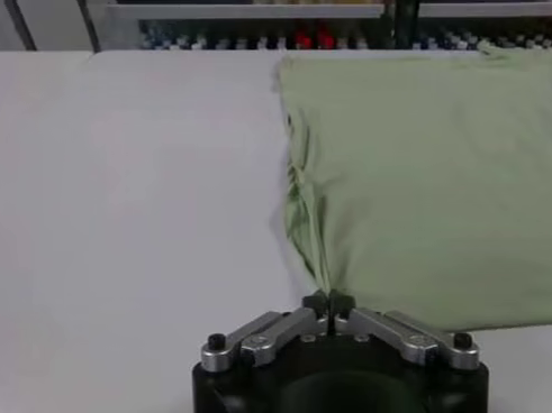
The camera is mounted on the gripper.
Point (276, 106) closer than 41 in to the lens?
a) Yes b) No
a
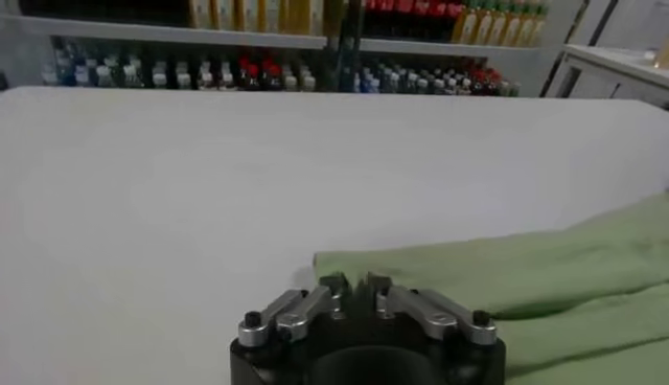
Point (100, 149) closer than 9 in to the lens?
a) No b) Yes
a
